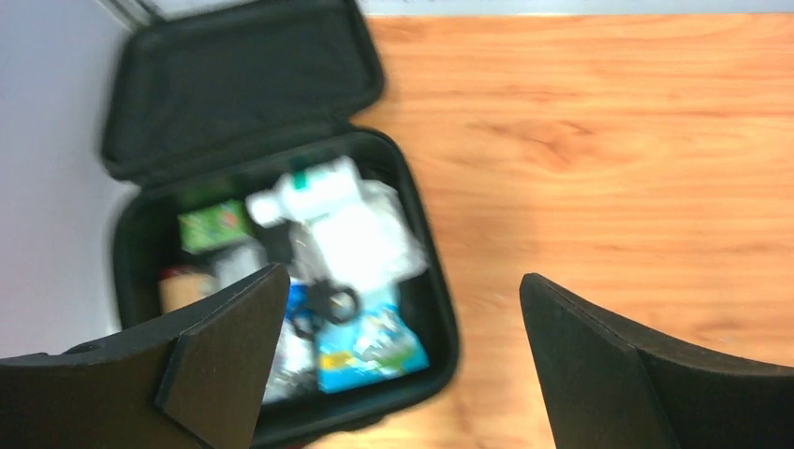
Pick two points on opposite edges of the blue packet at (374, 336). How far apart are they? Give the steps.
True span ≈ 8.1 cm
Opposite edges: (320, 353), (407, 327)
Span in pixels = √((407 - 320)² + (353 - 327)²) = 91 px
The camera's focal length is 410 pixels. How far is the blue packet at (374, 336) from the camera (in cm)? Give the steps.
Distance from the camera = focal length · true span / span in pixels = 410 · 8.1 / 91 = 36.5 cm
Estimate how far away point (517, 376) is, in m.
0.381
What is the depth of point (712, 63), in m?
0.429
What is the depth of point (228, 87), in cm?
37.9
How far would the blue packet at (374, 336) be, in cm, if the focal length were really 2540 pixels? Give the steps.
Distance from the camera = focal length · true span / span in pixels = 2540 · 8.1 / 91 = 226.1 cm
